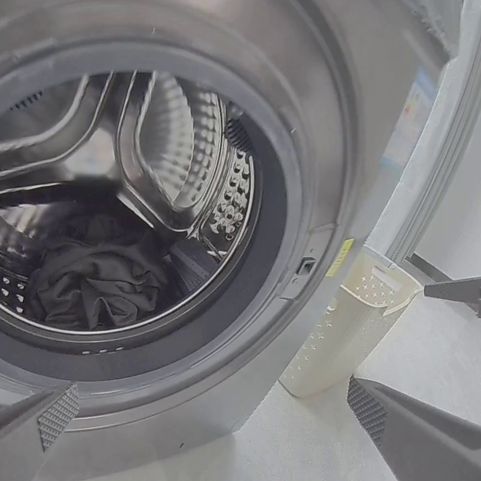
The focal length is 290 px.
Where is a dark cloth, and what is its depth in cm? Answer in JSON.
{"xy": [102, 276], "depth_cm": 35.0}
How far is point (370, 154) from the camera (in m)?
0.25
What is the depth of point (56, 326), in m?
0.30
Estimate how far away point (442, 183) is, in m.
1.62
